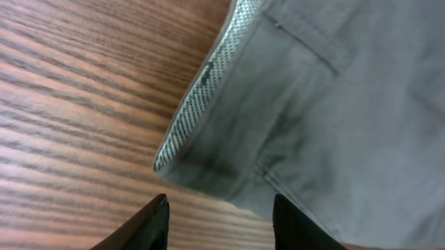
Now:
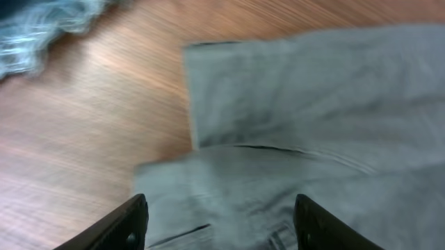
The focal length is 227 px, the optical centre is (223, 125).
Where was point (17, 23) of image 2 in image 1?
out of view
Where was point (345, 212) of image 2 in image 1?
[428, 39]
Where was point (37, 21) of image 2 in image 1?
out of view
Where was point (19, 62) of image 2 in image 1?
out of view
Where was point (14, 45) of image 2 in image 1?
out of view
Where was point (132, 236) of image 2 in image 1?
on the gripper
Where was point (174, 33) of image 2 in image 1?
out of view
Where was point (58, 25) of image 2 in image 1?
out of view
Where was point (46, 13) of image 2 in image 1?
out of view
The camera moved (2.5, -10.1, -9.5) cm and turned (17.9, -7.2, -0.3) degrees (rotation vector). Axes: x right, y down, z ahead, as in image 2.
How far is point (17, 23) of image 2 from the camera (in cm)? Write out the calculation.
In image 1: out of view, so can't triangulate
Estimated depth ≈ 13.7 cm
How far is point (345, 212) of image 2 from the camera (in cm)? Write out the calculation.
In image 1: (428, 39)
Lens distortion: small
Without the rotation = (428, 39) rotated by (-17.9, 7.2, 0.3) degrees = (469, 109)
Disparity in x = 469 − 345 = 124 px
Pixels from centre = 469 − 223 = 246 px
Depth = (focal length × move right − pixels from centre × move ahead) ÷ disparity = (227 × 2.5 − 246 × (-9.5)) ÷ 124 = (567.5 − (-2337)) ÷ 124 = 2904.5 ÷ 124 = 23.4 cm
